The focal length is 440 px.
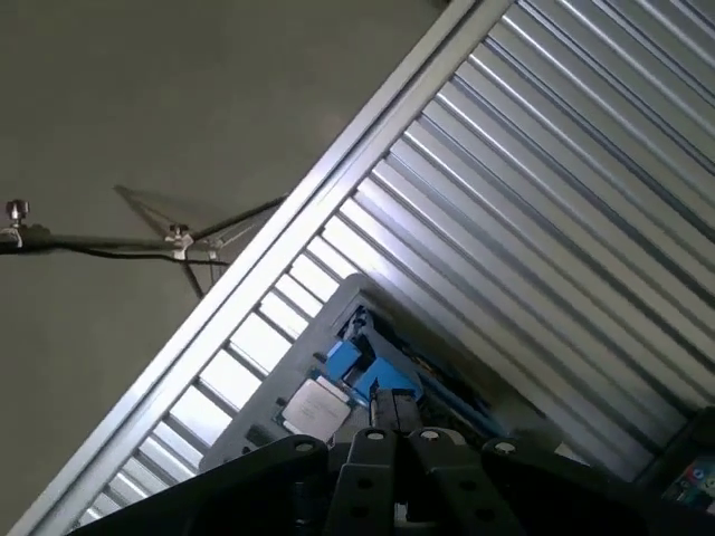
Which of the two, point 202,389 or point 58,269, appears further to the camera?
point 58,269

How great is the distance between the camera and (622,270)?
1.139 feet

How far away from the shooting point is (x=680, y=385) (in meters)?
0.347

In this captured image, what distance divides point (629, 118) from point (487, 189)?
0.125 meters

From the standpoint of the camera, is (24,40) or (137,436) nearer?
(137,436)

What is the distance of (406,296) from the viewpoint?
352 millimetres

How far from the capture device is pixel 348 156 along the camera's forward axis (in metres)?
0.352

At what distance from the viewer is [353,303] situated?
34.6cm

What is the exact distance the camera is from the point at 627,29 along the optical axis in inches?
13.60

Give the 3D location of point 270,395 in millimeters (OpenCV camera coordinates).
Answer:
(-67, 95, 346)

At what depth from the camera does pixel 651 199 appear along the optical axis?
1.135 feet

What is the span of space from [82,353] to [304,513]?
130.4cm

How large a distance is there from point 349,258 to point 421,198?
75 millimetres

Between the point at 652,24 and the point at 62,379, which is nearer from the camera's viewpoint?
the point at 652,24

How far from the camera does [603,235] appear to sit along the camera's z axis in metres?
0.347

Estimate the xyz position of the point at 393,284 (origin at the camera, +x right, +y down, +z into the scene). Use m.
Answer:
(0.029, 0.008, 0.352)

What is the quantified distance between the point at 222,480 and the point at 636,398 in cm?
35.9

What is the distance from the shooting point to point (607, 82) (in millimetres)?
346

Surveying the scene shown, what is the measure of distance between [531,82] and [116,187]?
114.2cm

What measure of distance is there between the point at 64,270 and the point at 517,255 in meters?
1.243

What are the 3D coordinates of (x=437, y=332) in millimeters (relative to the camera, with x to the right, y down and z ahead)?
(64, 46, 352)
